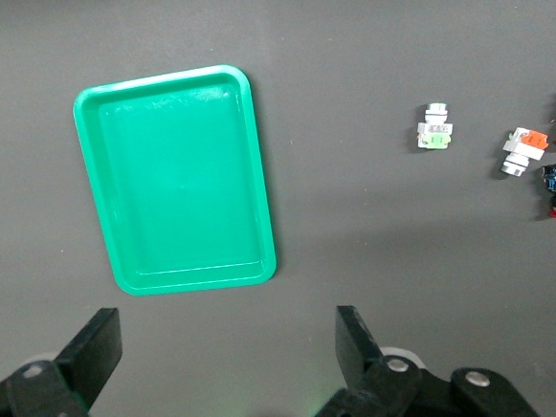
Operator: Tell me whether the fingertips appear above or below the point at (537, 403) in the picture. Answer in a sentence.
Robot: The fingertips appear above the point at (537, 403) in the picture.
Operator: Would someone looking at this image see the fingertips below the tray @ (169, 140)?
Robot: Yes.
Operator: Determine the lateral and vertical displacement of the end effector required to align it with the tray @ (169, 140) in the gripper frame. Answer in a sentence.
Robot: Move 117 mm left and 105 mm up.
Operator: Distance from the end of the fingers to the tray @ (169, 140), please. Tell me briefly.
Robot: Around 443 mm, I'd say.
